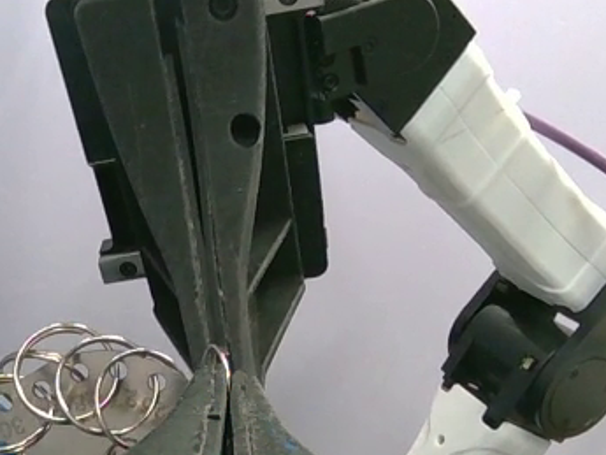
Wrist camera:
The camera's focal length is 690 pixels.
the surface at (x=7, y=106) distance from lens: 758 mm
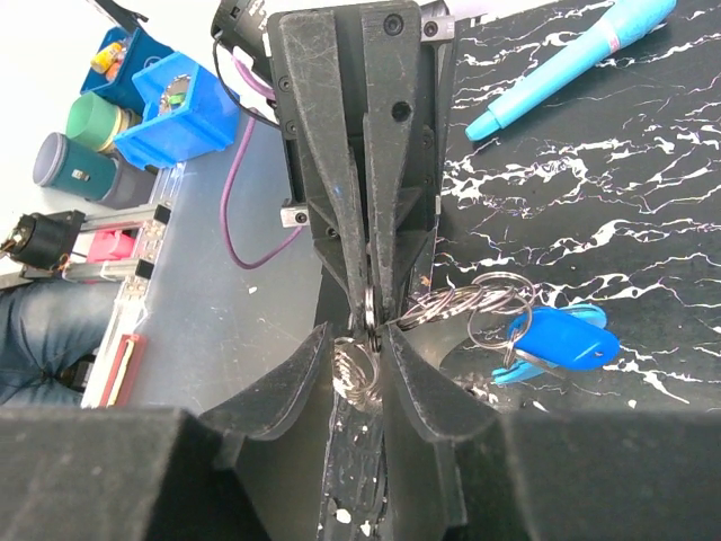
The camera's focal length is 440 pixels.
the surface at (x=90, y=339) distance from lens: 927 mm
